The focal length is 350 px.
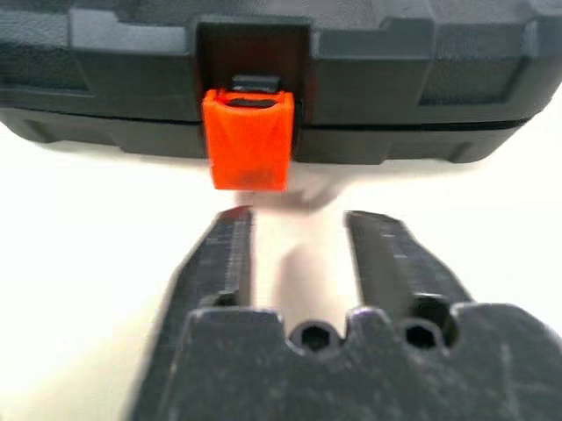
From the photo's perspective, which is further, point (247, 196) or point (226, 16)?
point (247, 196)

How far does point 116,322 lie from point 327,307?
0.240 feet

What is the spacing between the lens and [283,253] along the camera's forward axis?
132 mm

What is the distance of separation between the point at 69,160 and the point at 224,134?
0.084 m

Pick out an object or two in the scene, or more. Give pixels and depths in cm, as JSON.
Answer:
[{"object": "latch", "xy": [248, 140], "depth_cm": 10.9}]

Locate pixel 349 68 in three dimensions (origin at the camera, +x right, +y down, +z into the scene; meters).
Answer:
(0.021, -0.040, 0.099)

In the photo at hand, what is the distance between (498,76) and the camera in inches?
4.18

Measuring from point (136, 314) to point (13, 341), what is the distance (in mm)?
39

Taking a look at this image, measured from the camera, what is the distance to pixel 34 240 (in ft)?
0.426

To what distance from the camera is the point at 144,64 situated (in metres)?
0.100

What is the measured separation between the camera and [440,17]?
0.330ft

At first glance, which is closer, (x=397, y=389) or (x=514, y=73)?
(x=397, y=389)

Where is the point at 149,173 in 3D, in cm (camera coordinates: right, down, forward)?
(-5.4, -1.5, 14.7)

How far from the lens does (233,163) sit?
11.8 centimetres

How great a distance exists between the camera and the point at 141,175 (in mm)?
146

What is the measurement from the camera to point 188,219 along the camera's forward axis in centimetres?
13.6

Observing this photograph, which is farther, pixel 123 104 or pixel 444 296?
pixel 123 104
